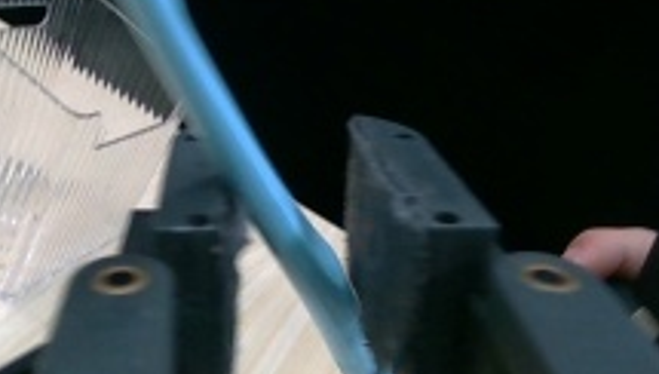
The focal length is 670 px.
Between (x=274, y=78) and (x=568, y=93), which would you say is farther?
(x=274, y=78)

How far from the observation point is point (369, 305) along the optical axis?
9.3cm

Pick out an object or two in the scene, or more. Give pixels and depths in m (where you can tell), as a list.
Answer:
- toothbrush (203,65)
- container (19,127): 0.257 m

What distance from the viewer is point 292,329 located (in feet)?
1.26

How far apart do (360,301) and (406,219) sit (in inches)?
0.84

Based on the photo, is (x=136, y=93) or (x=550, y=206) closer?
(x=136, y=93)

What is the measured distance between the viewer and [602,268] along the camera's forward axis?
0.719 ft

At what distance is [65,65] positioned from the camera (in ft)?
1.14

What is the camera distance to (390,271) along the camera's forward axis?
0.09 metres

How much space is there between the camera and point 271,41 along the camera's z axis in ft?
3.23

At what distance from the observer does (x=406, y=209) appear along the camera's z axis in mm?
82

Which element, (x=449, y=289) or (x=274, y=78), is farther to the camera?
(x=274, y=78)

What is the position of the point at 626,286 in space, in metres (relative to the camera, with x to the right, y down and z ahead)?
(0.089, 0.030, 0.220)

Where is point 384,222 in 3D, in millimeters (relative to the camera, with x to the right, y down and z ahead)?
(7, 4, 87)

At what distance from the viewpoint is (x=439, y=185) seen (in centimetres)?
8.7

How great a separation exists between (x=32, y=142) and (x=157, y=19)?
0.21 m

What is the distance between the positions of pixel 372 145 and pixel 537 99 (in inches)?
34.06

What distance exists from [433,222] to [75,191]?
9.25 inches
